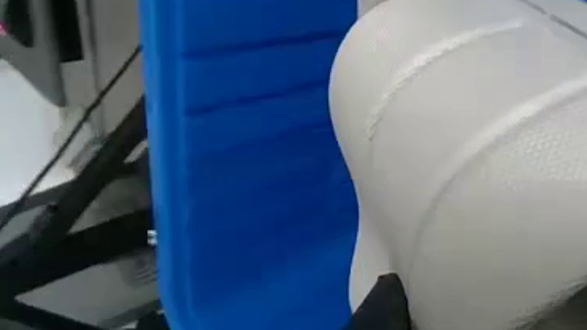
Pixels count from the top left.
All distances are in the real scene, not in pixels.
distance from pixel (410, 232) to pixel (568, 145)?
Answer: 3.2 cm.
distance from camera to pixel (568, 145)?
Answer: 7.8 cm.
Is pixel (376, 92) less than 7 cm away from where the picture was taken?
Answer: No.
